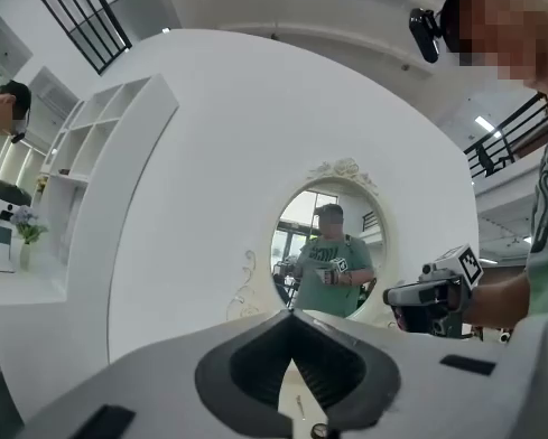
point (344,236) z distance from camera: 63.6 centimetres
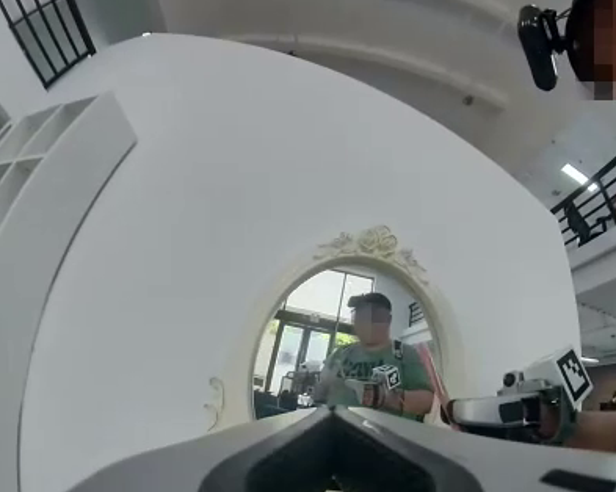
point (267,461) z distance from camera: 5.0 centimetres
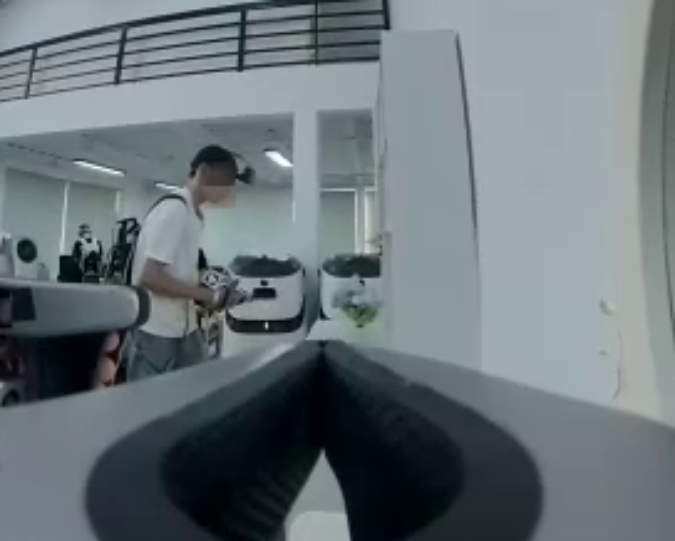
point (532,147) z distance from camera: 61.5 centimetres
